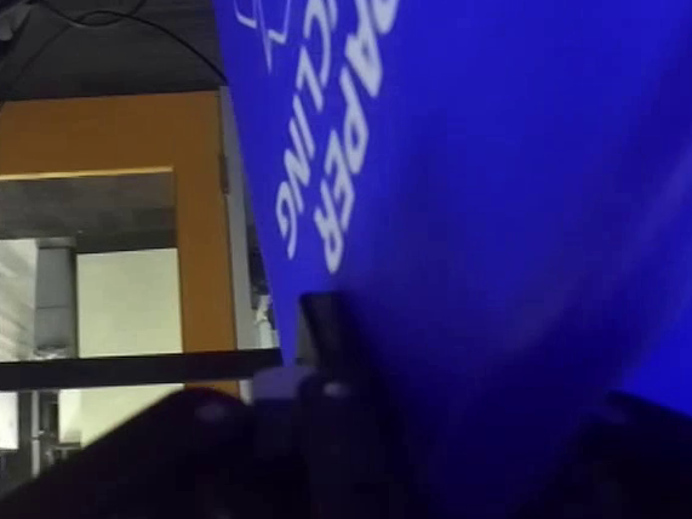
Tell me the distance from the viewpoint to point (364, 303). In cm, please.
14
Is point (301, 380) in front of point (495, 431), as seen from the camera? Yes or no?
No.
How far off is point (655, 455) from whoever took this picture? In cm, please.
12
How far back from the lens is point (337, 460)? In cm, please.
10
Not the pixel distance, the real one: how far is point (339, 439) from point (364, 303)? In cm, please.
3
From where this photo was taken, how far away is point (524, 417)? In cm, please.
10
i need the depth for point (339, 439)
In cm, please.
11
